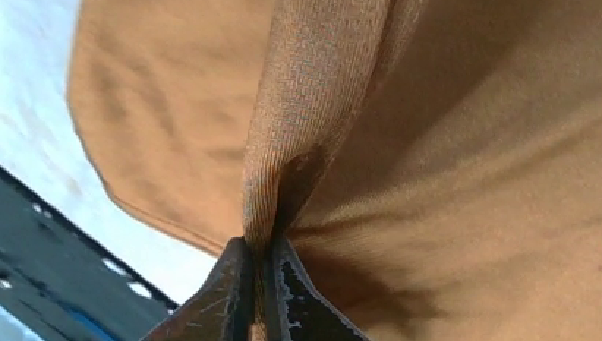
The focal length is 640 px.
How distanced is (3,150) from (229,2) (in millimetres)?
162

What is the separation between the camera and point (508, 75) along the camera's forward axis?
0.162m

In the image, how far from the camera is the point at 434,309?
21.3 centimetres

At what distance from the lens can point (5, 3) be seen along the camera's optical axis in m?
0.230

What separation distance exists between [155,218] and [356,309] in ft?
0.300

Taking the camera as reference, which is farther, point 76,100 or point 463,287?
point 76,100

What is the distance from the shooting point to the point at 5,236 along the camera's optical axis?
0.332 metres

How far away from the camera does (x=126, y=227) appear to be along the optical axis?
0.919ft

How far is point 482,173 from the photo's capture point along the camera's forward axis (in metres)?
0.179

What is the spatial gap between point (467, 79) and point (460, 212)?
44 mm

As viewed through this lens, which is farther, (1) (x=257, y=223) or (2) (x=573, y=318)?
(2) (x=573, y=318)

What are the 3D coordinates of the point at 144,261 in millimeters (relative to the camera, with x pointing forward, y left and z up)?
(290, 72, -42)

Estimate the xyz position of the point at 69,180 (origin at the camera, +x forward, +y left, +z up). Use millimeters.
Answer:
(280, 104, -5)

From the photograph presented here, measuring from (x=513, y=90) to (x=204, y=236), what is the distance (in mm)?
140

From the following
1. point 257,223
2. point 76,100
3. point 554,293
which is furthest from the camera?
point 76,100

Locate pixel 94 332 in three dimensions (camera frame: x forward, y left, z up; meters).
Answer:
(0.343, 0.113, -0.089)

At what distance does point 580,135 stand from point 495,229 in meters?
0.039

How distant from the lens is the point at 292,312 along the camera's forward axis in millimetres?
96

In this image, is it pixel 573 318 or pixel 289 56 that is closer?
pixel 289 56

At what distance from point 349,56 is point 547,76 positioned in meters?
0.061

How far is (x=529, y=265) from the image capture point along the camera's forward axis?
192mm

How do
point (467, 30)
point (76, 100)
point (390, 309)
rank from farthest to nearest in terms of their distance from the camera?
point (76, 100) > point (390, 309) > point (467, 30)

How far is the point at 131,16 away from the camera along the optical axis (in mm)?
206
